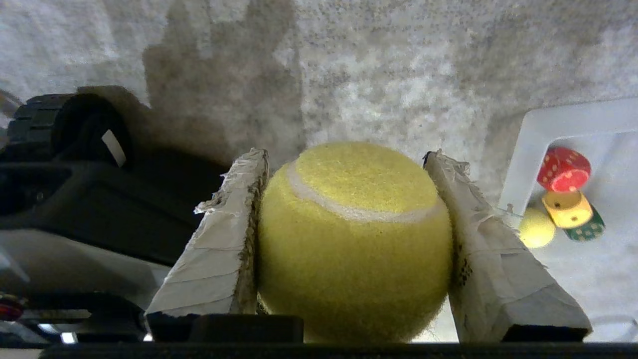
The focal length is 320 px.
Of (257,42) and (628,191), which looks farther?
(628,191)

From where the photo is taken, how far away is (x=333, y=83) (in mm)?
411

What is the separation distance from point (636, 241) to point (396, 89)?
0.574m

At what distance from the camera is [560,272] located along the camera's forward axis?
67.0 centimetres

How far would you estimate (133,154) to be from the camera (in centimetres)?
47.9

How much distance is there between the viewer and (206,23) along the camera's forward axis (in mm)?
369

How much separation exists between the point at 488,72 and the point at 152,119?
0.457 metres

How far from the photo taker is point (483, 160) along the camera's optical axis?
0.483 m

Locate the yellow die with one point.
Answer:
[568, 208]

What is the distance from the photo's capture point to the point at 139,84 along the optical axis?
423mm

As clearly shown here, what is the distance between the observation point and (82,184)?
0.266m

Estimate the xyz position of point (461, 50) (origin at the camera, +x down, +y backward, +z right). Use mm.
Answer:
(-155, -377, 169)

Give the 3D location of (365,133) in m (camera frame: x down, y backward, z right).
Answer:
(-0.069, -0.460, 0.067)

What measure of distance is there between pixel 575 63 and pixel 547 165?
0.460ft

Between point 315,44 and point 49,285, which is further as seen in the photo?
point 315,44

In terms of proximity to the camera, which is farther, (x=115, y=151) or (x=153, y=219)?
(x=115, y=151)

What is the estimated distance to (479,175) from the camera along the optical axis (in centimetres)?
50.3

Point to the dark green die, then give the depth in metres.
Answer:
(587, 230), 0.500 metres

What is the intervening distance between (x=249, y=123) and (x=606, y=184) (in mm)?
562
